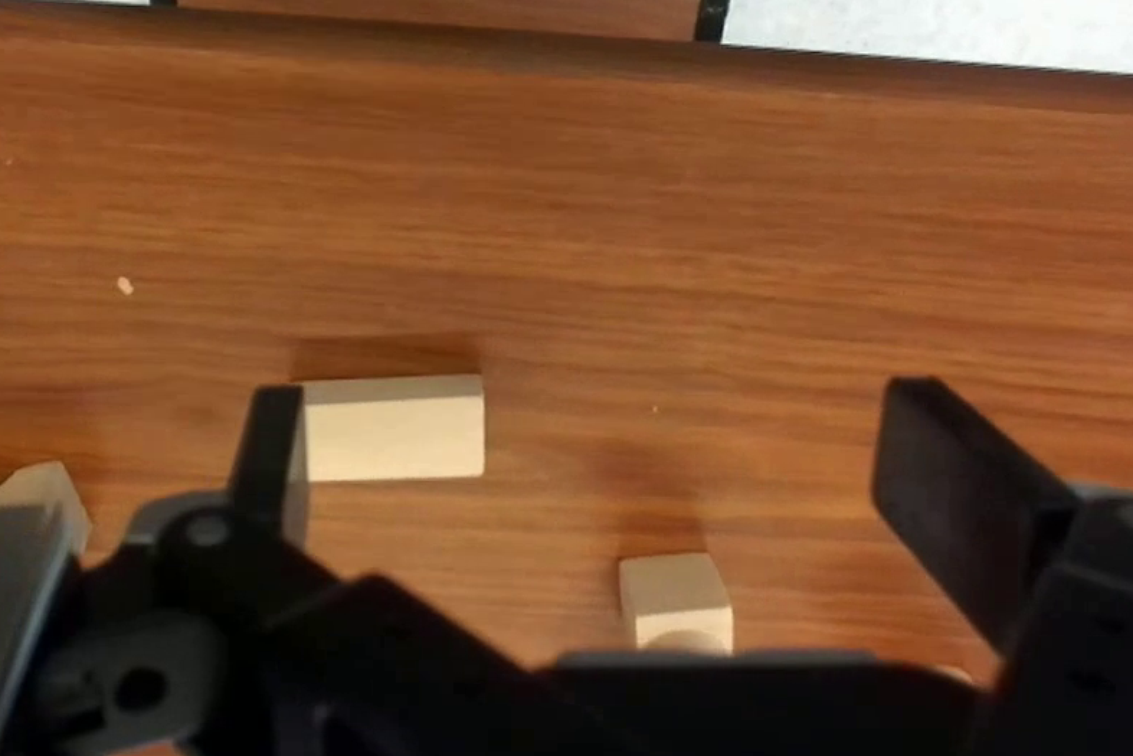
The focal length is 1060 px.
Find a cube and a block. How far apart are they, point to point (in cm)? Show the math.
Cube: pixel (677, 596), depth ≈ 34.2 cm
Block: pixel (393, 429), depth ≈ 32.7 cm
Difference across the image ≈ 10.7 cm
Depth difference = 34.2 - 32.7 = 1.5 cm
Straight-line distance = sqrt(difference across the image^2 + depth difference^2) = sqrt(10.7^2 + 1.5^2) = 10.8 cm
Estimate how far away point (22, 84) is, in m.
0.299
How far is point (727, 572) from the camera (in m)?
0.366
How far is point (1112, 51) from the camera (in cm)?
107.8
